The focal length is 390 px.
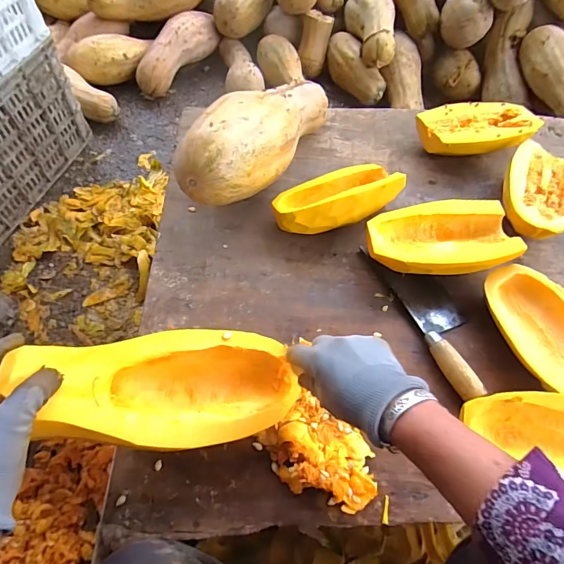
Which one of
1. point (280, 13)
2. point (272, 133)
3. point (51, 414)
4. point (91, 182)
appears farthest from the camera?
point (280, 13)

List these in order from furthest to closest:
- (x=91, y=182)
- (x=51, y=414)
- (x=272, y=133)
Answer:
1. (x=91, y=182)
2. (x=272, y=133)
3. (x=51, y=414)

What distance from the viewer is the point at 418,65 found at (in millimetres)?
1236

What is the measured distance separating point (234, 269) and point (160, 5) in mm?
1140

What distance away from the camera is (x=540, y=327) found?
1.730 feet

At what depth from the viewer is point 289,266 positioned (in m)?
0.599

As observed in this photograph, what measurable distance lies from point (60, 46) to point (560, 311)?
4.990 feet

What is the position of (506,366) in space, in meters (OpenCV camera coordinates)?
(0.294, 0.110, 0.511)

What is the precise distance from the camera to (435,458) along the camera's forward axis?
0.948ft

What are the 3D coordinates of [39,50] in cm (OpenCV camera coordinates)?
(-56.3, -53.7, 90.6)

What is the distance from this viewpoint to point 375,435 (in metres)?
0.312

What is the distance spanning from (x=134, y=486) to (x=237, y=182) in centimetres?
39.7

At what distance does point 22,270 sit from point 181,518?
0.750m

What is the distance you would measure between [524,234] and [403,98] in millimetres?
754

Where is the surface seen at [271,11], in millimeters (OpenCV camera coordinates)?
(-37, -921, 1328)

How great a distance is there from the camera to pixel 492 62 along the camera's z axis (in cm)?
117.8

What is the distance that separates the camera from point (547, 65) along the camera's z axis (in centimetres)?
104.8

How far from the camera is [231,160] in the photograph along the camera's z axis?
0.528 m

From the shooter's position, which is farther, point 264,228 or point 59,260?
point 59,260

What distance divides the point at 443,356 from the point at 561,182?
37.7 cm

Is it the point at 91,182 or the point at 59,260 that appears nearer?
the point at 59,260

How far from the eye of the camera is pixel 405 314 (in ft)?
1.823

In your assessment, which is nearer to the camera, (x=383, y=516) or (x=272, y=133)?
(x=383, y=516)
